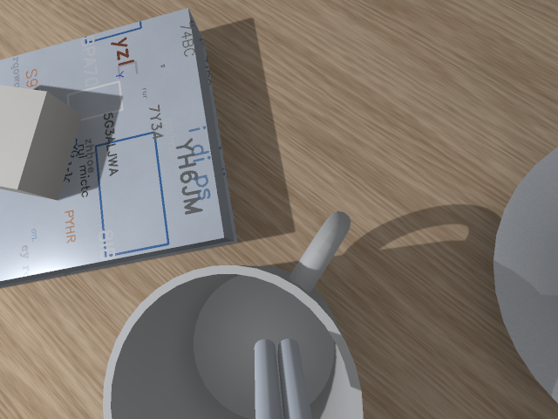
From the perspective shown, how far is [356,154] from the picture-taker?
218 millimetres

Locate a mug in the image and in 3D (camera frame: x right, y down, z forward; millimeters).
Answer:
[218, 337], at (-36, 75, 204)

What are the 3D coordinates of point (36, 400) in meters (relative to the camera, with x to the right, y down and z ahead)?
(-0.152, 0.119, 0.210)

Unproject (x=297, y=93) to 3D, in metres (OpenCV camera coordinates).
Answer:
(0.012, -0.075, 0.228)

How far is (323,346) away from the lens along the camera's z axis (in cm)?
19.8

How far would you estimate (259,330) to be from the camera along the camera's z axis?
0.202m

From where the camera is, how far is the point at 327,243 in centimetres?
13.2

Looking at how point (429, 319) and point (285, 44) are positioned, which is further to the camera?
point (285, 44)

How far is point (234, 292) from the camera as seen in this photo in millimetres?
207

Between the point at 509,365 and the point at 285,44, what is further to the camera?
the point at 285,44

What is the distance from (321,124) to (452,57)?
0.089m

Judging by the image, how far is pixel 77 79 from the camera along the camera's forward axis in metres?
0.205

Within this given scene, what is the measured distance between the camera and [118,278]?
0.219 m

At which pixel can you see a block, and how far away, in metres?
(8, 139), 0.170 metres

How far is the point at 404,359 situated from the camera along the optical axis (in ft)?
0.648

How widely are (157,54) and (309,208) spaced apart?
5.04 inches

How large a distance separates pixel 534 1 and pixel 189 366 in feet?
0.975

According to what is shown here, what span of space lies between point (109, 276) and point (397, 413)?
187 mm

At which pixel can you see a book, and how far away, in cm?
[108, 180], 19.2 cm
